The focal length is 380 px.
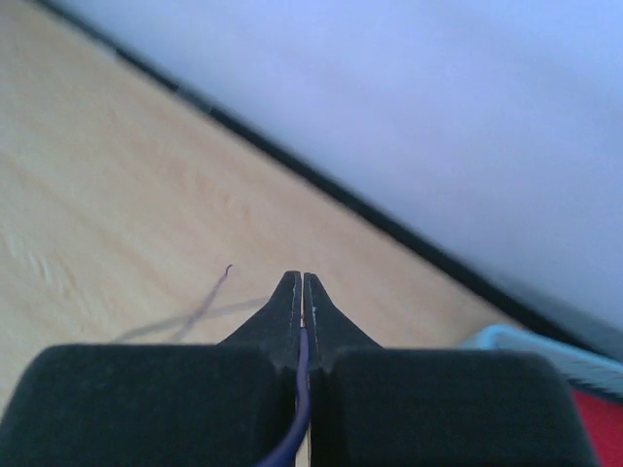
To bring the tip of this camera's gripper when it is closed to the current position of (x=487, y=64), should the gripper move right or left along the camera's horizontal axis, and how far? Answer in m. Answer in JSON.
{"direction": "right", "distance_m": 0.126}

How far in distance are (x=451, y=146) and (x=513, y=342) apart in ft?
0.603

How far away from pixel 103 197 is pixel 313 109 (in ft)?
0.799

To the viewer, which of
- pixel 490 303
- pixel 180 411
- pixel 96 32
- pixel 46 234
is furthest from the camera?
pixel 96 32

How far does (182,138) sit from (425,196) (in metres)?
0.286

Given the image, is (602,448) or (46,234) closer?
(602,448)

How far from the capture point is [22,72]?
1.473ft

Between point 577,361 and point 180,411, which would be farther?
point 577,361

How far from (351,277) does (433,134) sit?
168mm

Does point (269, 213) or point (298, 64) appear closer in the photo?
point (298, 64)

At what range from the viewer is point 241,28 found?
14.45 inches

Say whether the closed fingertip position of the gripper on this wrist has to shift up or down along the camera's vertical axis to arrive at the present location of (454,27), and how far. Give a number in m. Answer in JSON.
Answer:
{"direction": "up", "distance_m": 0.158}

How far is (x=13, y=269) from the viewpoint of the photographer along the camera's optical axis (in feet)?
1.206

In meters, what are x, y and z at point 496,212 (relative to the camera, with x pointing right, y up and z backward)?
(0.177, 0.023, -0.369)

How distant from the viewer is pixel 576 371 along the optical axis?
14.20 inches

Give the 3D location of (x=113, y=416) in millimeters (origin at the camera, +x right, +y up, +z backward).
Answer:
(-16, -14, -30)

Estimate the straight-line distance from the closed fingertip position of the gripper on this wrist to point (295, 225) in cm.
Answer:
27.9

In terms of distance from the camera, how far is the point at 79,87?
0.452 m

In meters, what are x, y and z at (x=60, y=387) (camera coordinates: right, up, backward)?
(-0.021, -0.013, -0.031)

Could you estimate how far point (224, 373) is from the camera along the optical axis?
0.040m

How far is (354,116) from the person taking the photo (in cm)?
37.5

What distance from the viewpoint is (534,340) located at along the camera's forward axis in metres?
0.329

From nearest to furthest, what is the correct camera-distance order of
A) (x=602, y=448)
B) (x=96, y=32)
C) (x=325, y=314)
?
(x=325, y=314) → (x=602, y=448) → (x=96, y=32)

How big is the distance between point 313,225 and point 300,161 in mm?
97

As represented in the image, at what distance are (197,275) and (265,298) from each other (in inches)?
2.89

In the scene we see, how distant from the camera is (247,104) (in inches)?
18.13

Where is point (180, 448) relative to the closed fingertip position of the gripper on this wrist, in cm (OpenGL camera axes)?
(-0.6, 0.0, 11.7)
